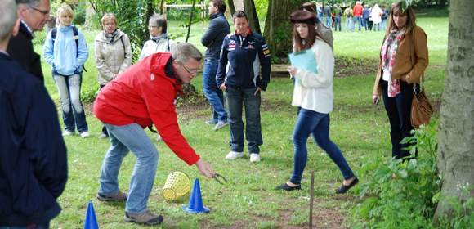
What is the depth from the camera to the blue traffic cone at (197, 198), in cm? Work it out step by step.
Edges: (196, 178), (196, 213)
Physical size across the view ≈ 32.9 cm
Apparent size = 213 - 178 = 35 px
Focal length ≈ 680 px
Distance from the camera = focal length × physical size / apparent size = 680 × 32.9 / 35 = 639.2 cm
